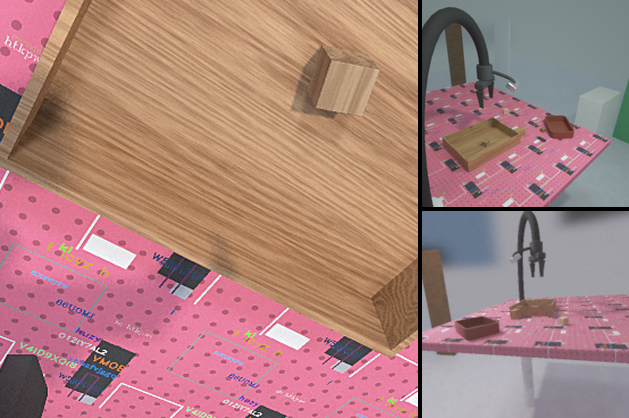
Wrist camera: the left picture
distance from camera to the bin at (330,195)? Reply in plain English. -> The camera sees the bin at (330,195) at a depth of 0.311 meters.
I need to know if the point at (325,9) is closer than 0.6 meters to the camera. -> yes
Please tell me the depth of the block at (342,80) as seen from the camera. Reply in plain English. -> The z-distance from the camera to the block at (342,80) is 0.243 meters.
